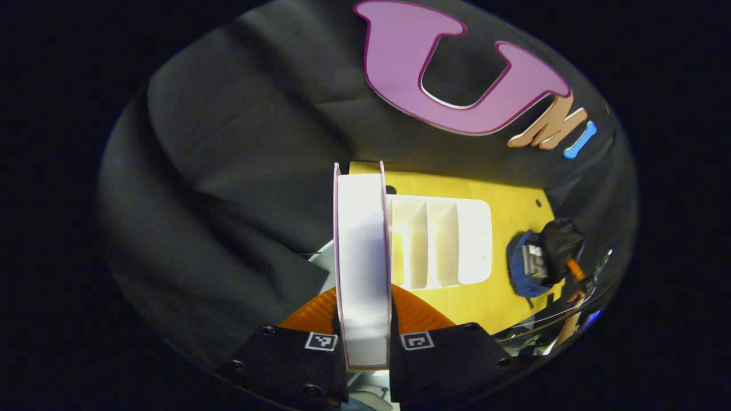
(1) the depth at point (x=487, y=214) in inches?
Solution: 16.4 inches
(2) For this image, is the camera closer to point (x=466, y=270) or not, when compared with the book located at (x=362, y=262)? True or false?
Solution: false
(3) Pick the farther one: point (x=461, y=182) or point (x=373, y=335).
Solution: point (x=461, y=182)
